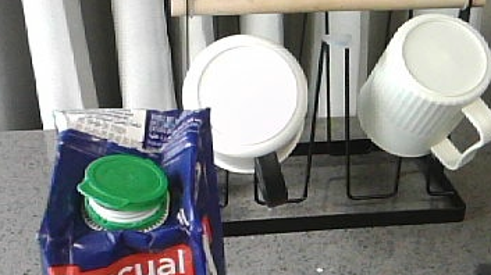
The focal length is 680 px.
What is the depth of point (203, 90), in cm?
46.3
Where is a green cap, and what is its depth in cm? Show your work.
Position in the image: (123, 188)
Edges: (81, 191), (167, 191)
Size in pixels = 167 − 81 = 86 px
Real size ≈ 3.0 cm
Depth = focal length × real size ÷ size in pixels = 680 × 3.0 ÷ 86 = 23.7 cm
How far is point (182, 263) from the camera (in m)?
0.254
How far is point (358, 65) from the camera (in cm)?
69.9
